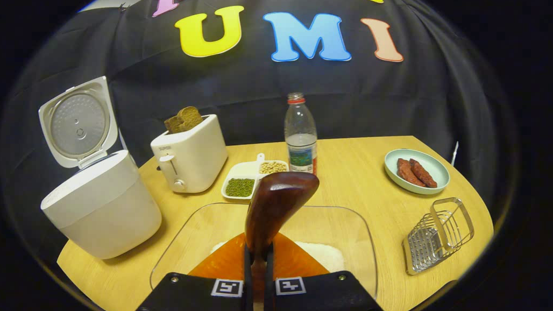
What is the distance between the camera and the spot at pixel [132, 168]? 20.8 centimeters.
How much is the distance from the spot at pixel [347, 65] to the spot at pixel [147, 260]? 93.3 centimeters.
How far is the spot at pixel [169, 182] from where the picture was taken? 37.9 centimeters.
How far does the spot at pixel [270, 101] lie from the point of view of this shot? 68.4 centimeters.
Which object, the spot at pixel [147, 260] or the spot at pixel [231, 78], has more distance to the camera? The spot at pixel [231, 78].
